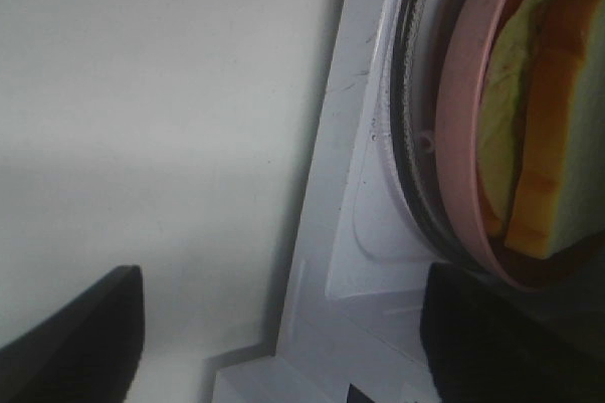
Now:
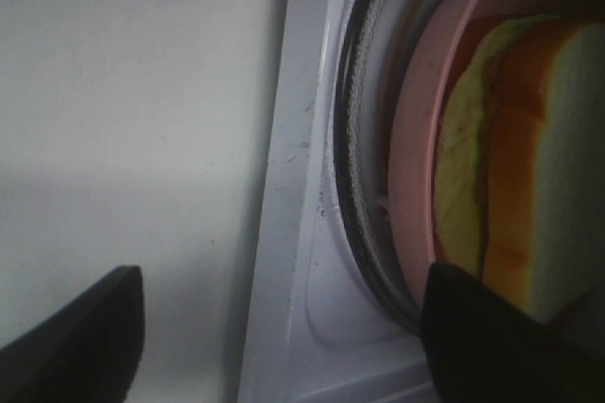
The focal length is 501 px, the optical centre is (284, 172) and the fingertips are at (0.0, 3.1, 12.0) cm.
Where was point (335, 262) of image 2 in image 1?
[380, 183]
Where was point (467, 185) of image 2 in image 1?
[507, 119]
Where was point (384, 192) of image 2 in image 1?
[429, 125]
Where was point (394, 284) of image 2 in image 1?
[433, 212]
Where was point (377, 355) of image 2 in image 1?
[410, 272]
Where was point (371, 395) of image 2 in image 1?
[406, 302]
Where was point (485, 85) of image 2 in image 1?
[531, 29]
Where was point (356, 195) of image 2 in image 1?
[405, 122]
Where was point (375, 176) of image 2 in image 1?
[421, 111]
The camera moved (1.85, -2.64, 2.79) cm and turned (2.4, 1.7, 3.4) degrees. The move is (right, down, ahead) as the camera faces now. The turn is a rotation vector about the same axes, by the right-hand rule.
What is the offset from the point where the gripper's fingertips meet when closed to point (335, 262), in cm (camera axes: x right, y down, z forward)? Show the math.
In image 1: (380, 183)
Lens distortion: small
Corrected for the turn = (380, 183) rotated by (-2.4, -1.7, -3.4) degrees = (366, 199)
Disparity in y = 199 - 262 = -63 px
Pixels from centre = 199 - 172 = 27 px
Depth = (focal length * move down - pixels from centre * move ahead) / disparity = (501 * (-2.64) - 27 * 2.79) / (-63) = (-1322.64 - 75.33) / (-63) = -1397.97 / (-63) = 22.2 cm
Right of the camera = (x - centre x) * depth / focal length = (335 - 284) * 22.2 / 501 = 2.3 cm
Down from the camera = (y - centre y) * depth / focal length = (262 - 172) * 22.2 / 501 = 4.0 cm
From the fingertips = (right, down, depth) - fingertips = (2.3, 4.0, 22.2) - (0.0, 3.1, 12.0) = (2.3, 0.9, 10.2) cm
Between the fingers? no
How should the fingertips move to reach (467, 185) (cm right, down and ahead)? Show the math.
In image 1: (507, 119)
Lens distortion: small
Corrected for the turn = (507, 119) rotated by (-2.4, -1.7, -3.4) degrees = (486, 128)
Disparity in y = 128 - 185 = -57 px
Pixels from centre = 128 - 172 = -44 px
Depth = (focal length * move down - pixels from centre * move ahead) / disparity = (501 * (-2.64) - (-44) * 2.79) / (-57) = (-1322.64 - (-122.76)) / (-57) = -1199.88 / (-57) = 21.1 cm
Right of the camera = (x - centre x) * depth / focal length = (467 - 284) * 21.1 / 501 = 7.7 cm
Down from the camera = (y - centre y) * depth / focal length = (185 - 172) * 21.1 / 501 = 0.5 cm
From the fingertips = (right, down, depth) - fingertips = (7.7, 0.5, 21.1) - (0.0, 3.1, 12.0) = (7.7, -2.6, 9.1) cm
Between the fingers? no
